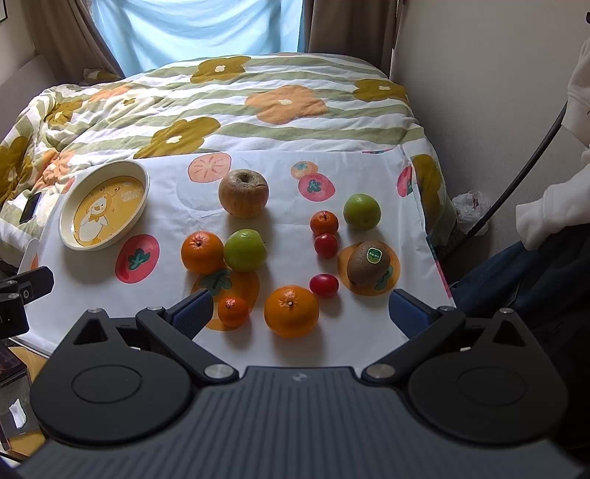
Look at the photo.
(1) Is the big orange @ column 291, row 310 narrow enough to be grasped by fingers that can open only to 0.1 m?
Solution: Yes.
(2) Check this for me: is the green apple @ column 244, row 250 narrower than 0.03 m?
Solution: No.
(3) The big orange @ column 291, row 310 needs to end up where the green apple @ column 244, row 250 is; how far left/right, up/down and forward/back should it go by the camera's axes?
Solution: Left 0.057 m, up 0.059 m, forward 0.046 m.
